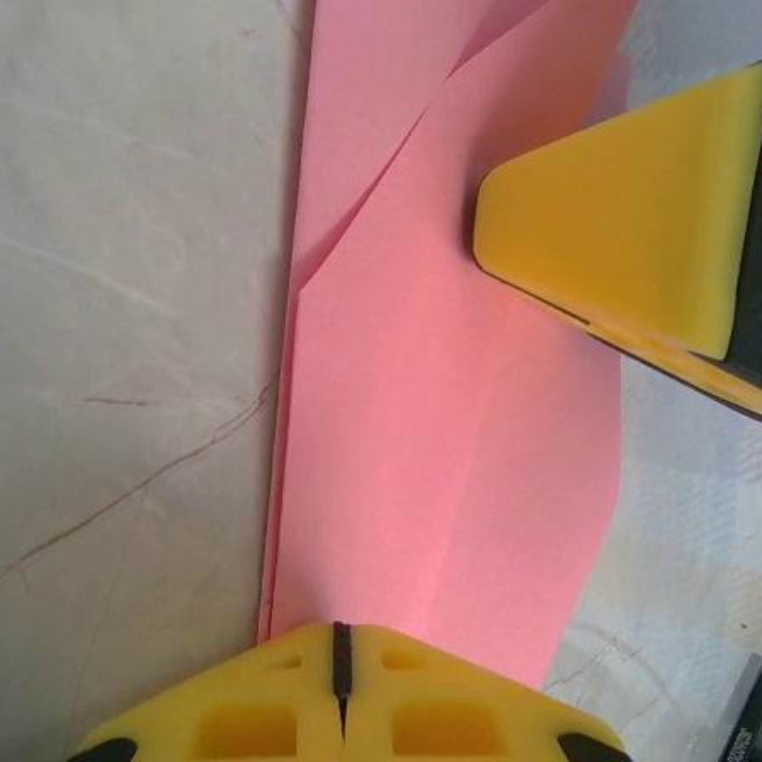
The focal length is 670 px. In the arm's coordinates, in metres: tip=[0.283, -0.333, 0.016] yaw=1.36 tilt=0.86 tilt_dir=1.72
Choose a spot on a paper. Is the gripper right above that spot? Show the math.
Paper: at (451, 460)
Going straight down, the gripper lands at: (322, 653)
Gap right in the picture ≈ 0.030 m
Gap up in the picture ≈ 0.023 m
Picture right, in the arm's axes = (cos(yaw), sin(yaw)) = (cos(1.36), sin(1.36)) = (0.209, 0.978)
Picture up, in the arm's axes = (-sin(yaw), cos(yaw)) = (-0.978, 0.209)
Move = gap right * picture right + gap up * picture up = 0.030 * (0.209, 0.978) + 0.023 * (-0.978, 0.209) = (-0.016, 0.034) m
Goal = tip + move = (0.283, -0.333) + (-0.016, 0.034) = (0.267, -0.299) m
Distance to move = sqrt((-0.016)^2 + 0.034^2) = 0.038 m
Lined up (within 0.02 m)? 0.038 >= 0.02, so no
